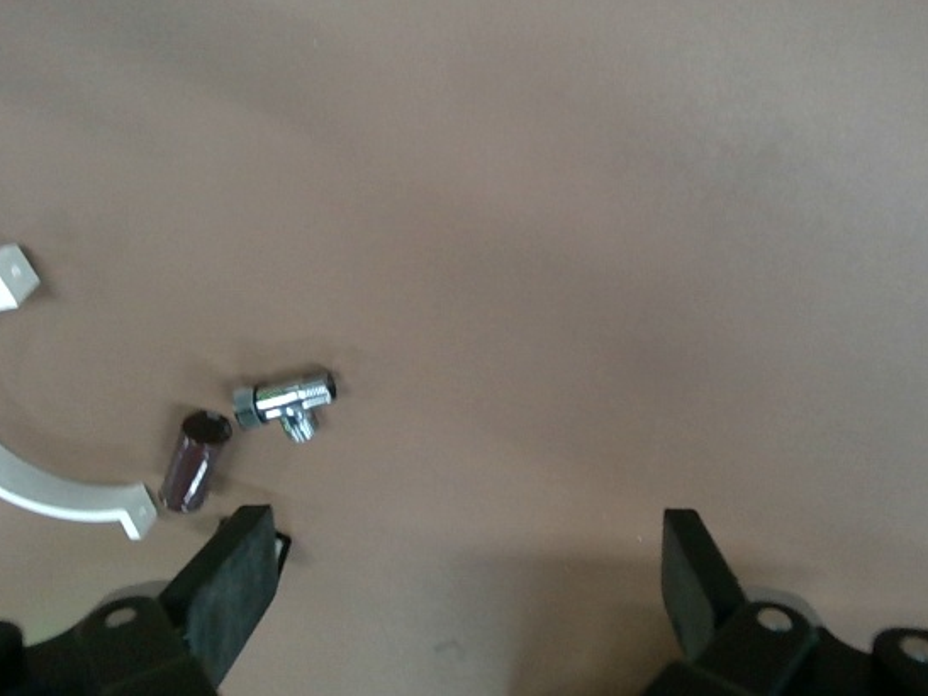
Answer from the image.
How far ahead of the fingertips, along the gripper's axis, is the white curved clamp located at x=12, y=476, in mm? About 240 mm.
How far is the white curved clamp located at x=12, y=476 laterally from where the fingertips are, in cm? Left 30.3 cm.
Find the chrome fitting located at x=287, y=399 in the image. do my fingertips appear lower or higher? Lower.
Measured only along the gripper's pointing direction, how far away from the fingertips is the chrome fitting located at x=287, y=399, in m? About 0.223 m.
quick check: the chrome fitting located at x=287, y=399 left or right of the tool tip Left.
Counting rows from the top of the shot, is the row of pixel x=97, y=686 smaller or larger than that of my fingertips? Larger.
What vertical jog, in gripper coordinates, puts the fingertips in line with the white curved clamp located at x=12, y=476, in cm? Down 7.3 cm.
